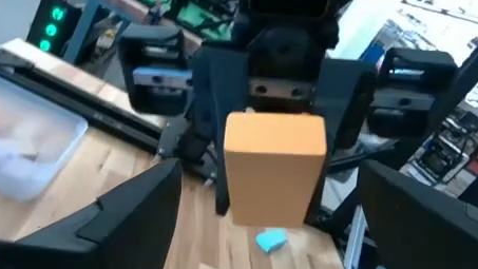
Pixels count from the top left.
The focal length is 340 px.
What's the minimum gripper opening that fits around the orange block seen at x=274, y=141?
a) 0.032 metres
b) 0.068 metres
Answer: a
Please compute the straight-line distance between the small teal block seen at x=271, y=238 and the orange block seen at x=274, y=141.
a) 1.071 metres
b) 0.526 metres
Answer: b
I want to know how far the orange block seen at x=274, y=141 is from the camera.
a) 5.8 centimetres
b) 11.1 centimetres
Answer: b
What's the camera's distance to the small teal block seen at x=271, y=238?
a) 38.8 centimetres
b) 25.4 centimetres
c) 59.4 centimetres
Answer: c
